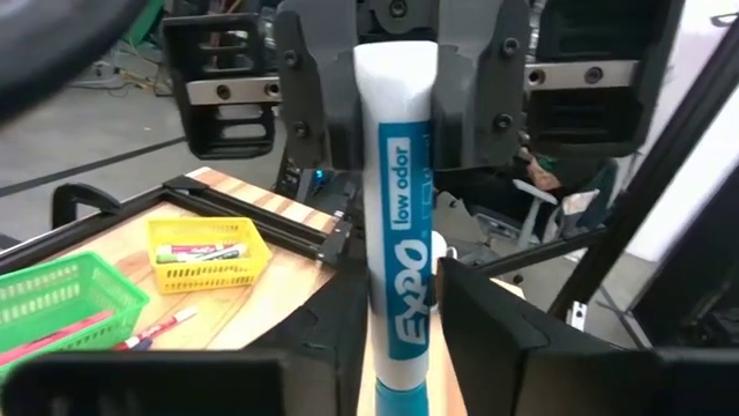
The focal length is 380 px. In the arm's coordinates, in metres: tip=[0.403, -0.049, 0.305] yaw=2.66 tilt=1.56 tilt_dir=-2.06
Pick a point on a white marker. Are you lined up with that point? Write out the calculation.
White marker: at (397, 231)
Going straight down, the gripper lands at: (406, 276)
Error right in the picture ~ -0.009 m
Error up in the picture ~ -0.010 m, after correcting for the viewing angle (in raw pixels, the point is above the landing spot)
Picture right, in the arm's axes = (cos(yaw), sin(yaw)) = (cos(2.66), sin(2.66)) = (-0.886, 0.463)
Picture up, in the arm's axes = (-sin(yaw), cos(yaw)) = (-0.463, -0.886)
Move = error right * picture right + error up * picture up = -0.009 * (-0.886, 0.463) + (-0.010) * (-0.463, -0.886) = (0.013, 0.005) m
New position = tip + move = (0.403, -0.049) + (0.013, 0.005) = (0.416, -0.044) m
Length of the move = sqrt(0.013**2 + 0.005**2) = 0.014 m
Lined up (within 0.02 m)? 0.014 < 0.02, so yes
